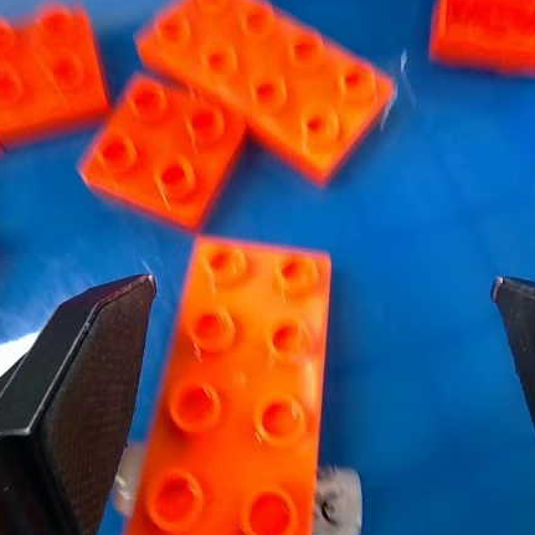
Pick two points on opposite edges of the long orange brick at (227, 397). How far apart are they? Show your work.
Physical size ≈ 3.3 cm
Edges: (162, 392), (320, 406)
Size in pixels = √((320 - 162)² + (406 - 392)²) = 159 px
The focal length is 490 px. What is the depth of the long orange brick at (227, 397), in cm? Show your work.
Distance = focal length × physical size / size in pixels = 490 × 3.3 / 159 = 10.2 cm
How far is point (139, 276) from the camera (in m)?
0.092
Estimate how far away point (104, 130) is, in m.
0.130
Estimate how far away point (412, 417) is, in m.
0.114
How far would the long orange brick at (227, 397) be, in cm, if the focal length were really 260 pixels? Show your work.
Distance = focal length × physical size / size in pixels = 260 × 3.3 / 159 = 5.4 cm
